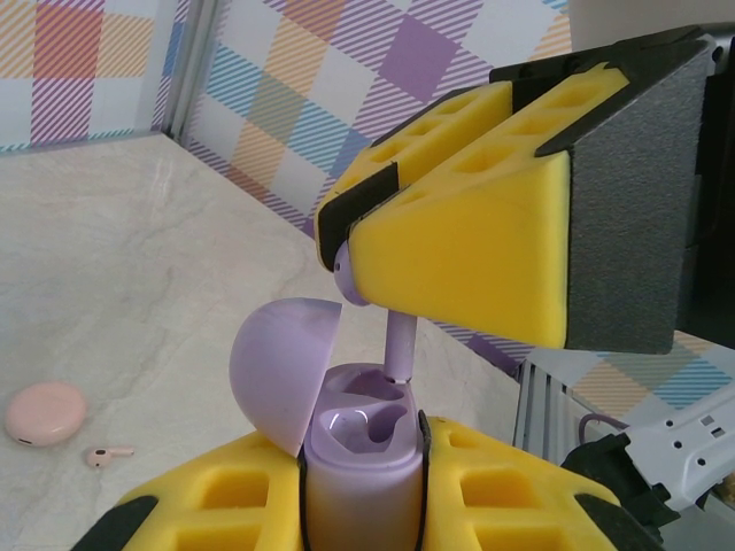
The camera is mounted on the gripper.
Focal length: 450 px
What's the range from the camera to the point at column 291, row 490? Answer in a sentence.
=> The distance from the camera to the point at column 291, row 490 is 62 mm.
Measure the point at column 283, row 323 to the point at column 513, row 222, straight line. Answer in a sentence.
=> The 3D distance between the point at column 283, row 323 and the point at column 513, row 222 comes to 41 mm.
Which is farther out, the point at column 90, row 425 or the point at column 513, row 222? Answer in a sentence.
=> Comparing the point at column 90, row 425 with the point at column 513, row 222, the object at greater depth is the point at column 90, row 425.
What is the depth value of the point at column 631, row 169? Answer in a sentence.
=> The point at column 631, row 169 appears at a camera distance of 75 mm.
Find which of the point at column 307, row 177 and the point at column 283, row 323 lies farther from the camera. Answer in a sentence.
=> Measured from the camera, the farther of the point at column 307, row 177 and the point at column 283, row 323 is the point at column 307, row 177.
